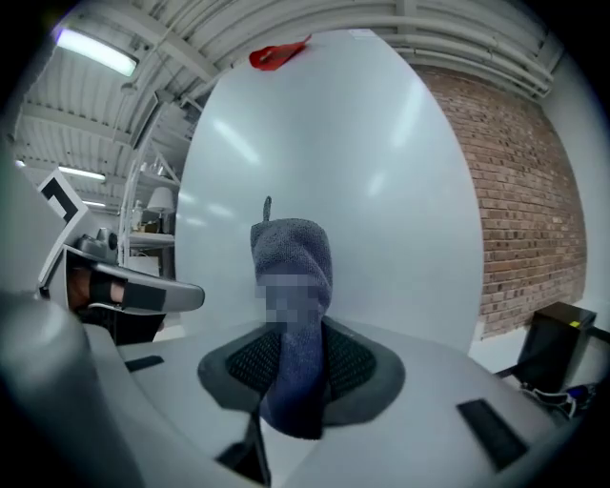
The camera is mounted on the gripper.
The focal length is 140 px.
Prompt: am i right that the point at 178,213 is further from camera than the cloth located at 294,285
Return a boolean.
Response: True

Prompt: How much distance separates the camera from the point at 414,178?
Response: 4.9 in

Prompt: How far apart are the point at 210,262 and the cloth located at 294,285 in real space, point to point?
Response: 7.5 in

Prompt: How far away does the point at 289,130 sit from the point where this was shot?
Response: 6.9 in

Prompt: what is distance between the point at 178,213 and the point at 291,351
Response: 14.4 in

